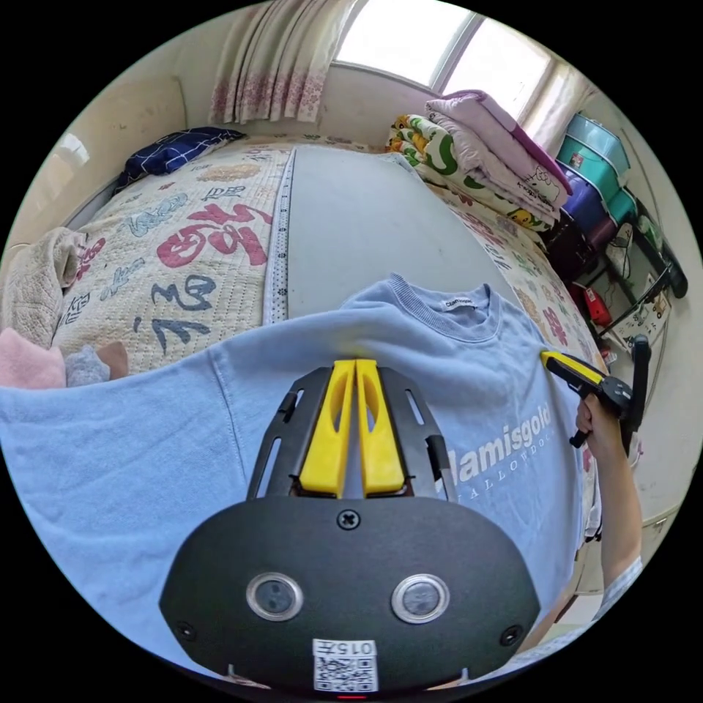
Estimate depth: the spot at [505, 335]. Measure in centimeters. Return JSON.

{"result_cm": 28.2}

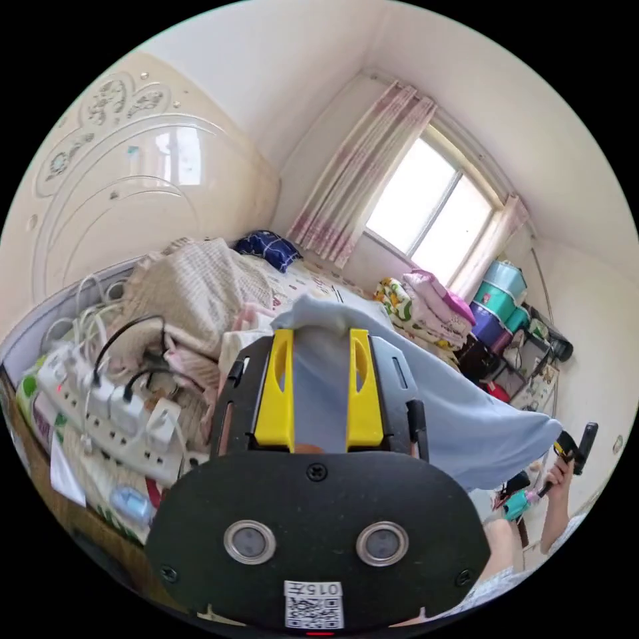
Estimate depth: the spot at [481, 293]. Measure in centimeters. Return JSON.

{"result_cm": 185.0}

